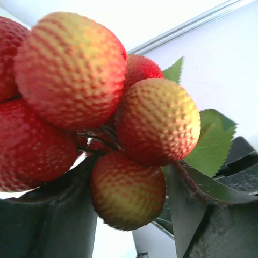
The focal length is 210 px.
(1) How far is it from the fingertips to the lowest berry at 128,191 in cm? Return JSON.
Solution: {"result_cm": 5.8}
(2) How much do the fingers need to go left or right to get in line with the leaf at 208,142 in cm? Return JSON. Use signs: + is right.
Solution: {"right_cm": 4.9}
